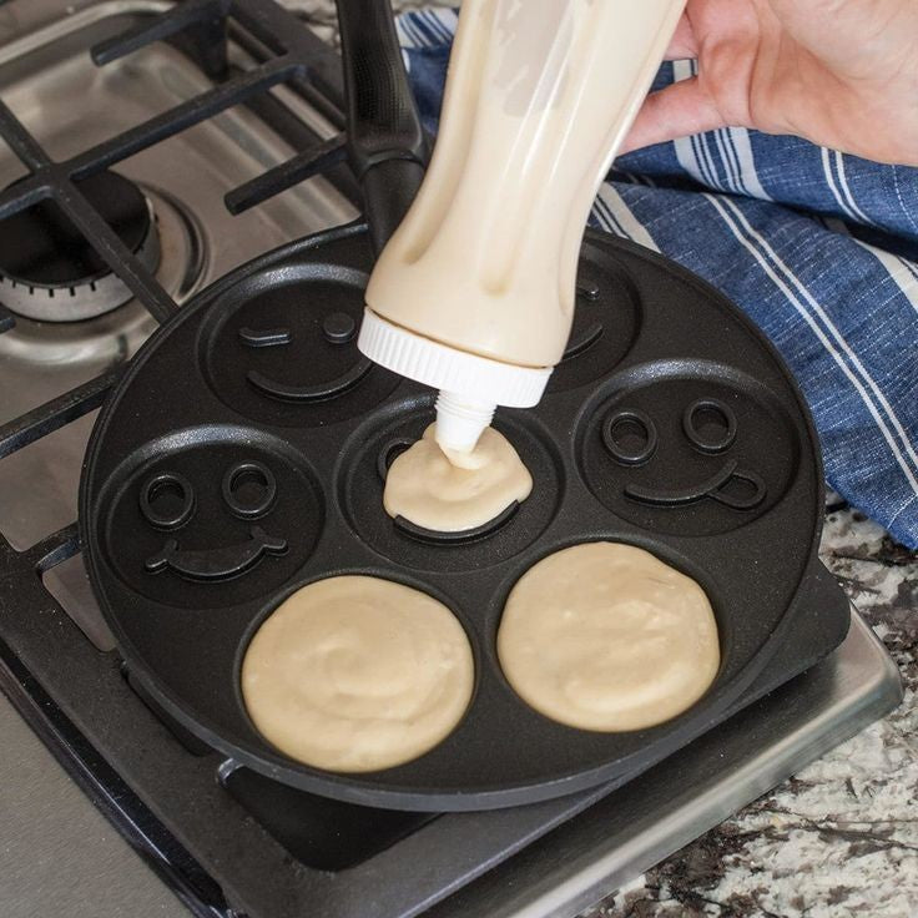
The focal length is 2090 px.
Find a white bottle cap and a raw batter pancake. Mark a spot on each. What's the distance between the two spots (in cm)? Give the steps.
White bottle cap: pixel (452, 367), depth ≈ 65.3 cm
Raw batter pancake: pixel (357, 674), depth ≈ 70.4 cm
Difference in the image plane ≈ 10.6 cm
Depth difference = 70.4 − 65.3 = 5.1 cm
Distance = √(difference in the image plane² + depth difference²) = √(10.6² + 5.1²) = 11.8 cm
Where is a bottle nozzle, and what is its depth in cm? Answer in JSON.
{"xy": [460, 420], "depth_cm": 71.4}
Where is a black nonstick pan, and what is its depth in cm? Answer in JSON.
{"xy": [318, 452], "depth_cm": 75.4}
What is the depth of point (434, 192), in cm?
66.6
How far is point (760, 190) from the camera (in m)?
0.886
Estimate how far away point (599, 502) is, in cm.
74.5
